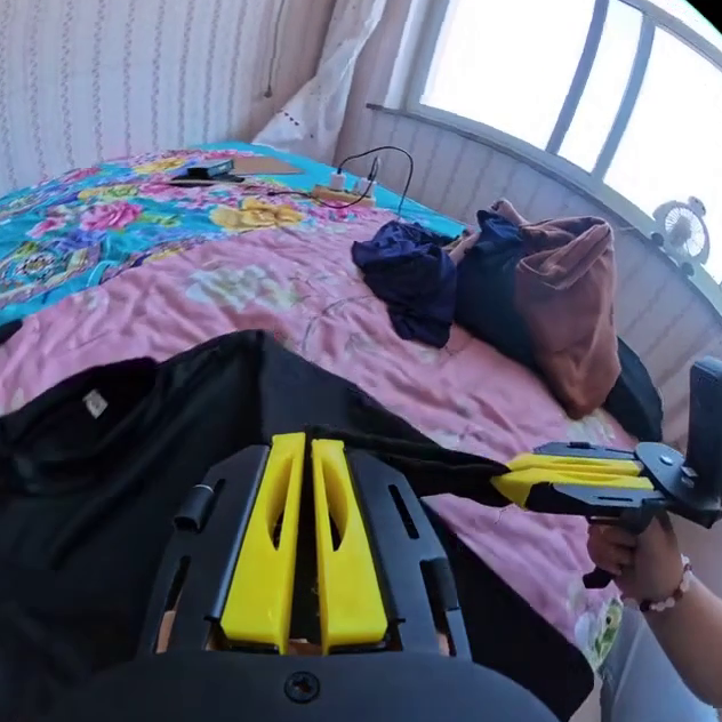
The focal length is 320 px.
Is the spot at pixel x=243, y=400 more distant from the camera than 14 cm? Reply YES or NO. YES.
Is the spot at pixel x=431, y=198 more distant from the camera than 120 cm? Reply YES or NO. YES.
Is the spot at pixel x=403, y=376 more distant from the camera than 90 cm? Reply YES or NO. NO.
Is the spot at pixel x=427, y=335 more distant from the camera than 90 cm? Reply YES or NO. NO.
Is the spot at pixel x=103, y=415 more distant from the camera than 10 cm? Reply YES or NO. YES.
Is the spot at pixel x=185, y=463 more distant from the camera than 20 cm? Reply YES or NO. YES.
